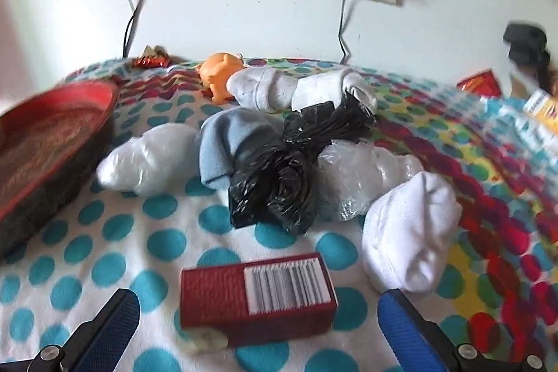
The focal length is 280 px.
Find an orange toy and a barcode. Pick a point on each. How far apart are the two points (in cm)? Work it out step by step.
Orange toy: pixel (220, 66), depth ≈ 27.3 cm
Barcode: pixel (294, 284), depth ≈ 11.2 cm
Difference in the image plane ≈ 19.1 cm
Depth difference = 27.3 - 11.2 = 16.1 cm
Total distance = √(difference in the image plane² + depth difference²) = √(19.1² + 16.1²) = 25.0 cm
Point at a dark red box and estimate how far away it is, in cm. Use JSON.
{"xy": [273, 299], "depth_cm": 10.8}
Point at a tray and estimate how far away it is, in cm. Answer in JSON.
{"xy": [25, 164], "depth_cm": 24.6}
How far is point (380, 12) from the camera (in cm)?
32.5
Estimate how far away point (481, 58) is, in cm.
31.7
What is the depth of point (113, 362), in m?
0.08
